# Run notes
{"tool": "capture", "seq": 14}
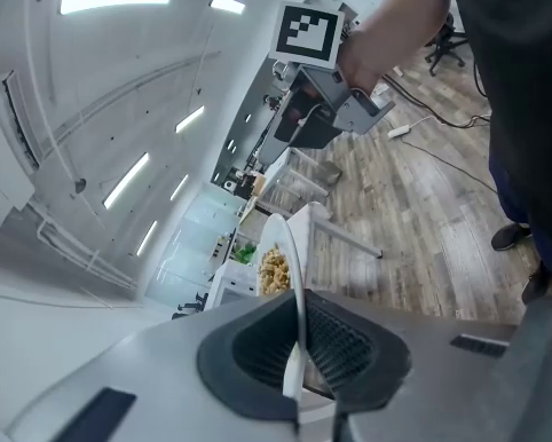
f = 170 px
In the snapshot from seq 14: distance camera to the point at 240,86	3.97 m
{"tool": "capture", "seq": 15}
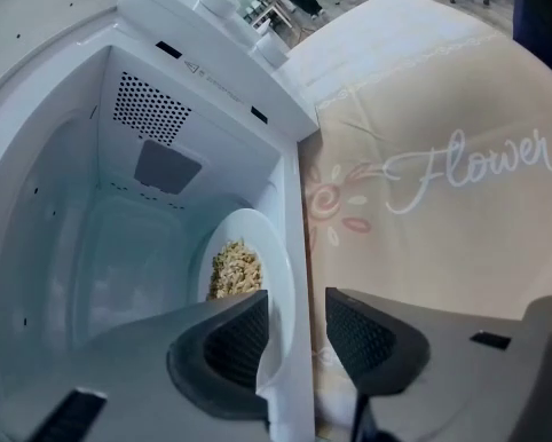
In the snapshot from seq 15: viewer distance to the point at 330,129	0.20 m
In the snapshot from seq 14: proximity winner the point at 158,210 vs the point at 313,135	The point at 313,135
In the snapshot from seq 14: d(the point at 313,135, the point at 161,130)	5.22 m
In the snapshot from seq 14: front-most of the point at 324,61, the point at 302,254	The point at 324,61
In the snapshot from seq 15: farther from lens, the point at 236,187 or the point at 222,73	The point at 236,187
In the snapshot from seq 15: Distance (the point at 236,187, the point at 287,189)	0.09 m
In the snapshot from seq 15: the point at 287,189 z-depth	0.17 m
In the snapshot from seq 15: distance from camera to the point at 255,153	0.17 m
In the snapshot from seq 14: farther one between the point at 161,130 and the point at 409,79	The point at 161,130
